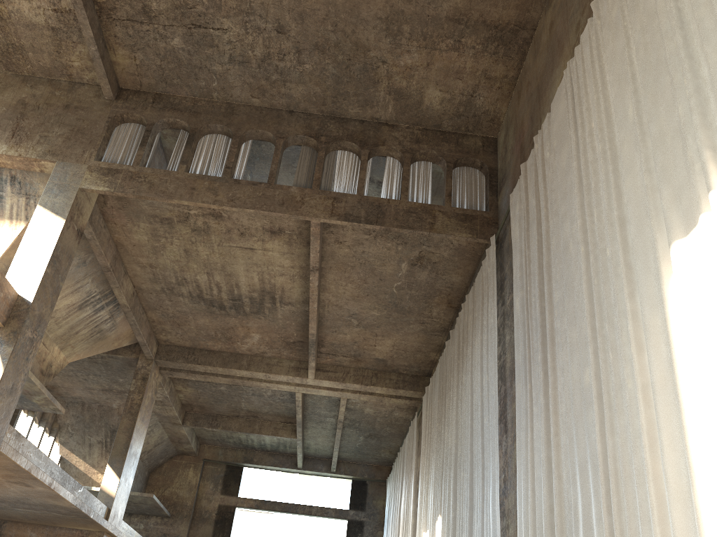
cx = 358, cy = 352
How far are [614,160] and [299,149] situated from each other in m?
11.7

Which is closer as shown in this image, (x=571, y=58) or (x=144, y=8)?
(x=571, y=58)

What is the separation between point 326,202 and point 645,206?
23.8 ft

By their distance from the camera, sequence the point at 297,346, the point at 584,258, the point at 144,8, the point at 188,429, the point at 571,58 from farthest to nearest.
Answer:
the point at 188,429 → the point at 297,346 → the point at 144,8 → the point at 571,58 → the point at 584,258

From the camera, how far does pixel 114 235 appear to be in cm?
1373

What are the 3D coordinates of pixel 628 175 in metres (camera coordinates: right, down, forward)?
(2.59, -1.69, 5.90)

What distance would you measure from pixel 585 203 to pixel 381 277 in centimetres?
753

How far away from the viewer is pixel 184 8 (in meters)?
11.2

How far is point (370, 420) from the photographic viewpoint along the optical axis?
22.0 metres

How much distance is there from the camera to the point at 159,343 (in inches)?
719

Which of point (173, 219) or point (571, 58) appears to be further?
point (173, 219)

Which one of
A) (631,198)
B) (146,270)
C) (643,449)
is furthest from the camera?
(146,270)

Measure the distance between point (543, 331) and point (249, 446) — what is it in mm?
19783

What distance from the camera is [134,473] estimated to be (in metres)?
17.4

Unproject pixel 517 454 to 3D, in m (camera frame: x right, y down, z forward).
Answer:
(2.15, 1.40, 8.35)

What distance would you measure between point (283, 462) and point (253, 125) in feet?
54.4

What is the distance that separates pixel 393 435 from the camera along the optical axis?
23183 millimetres

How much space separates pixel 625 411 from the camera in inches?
215

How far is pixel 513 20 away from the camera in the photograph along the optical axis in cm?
1076

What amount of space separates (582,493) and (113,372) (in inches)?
643

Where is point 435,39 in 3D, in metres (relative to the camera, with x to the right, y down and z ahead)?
(1.41, -5.69, 11.21)

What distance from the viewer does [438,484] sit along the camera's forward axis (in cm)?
1394

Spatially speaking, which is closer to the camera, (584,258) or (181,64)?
(584,258)
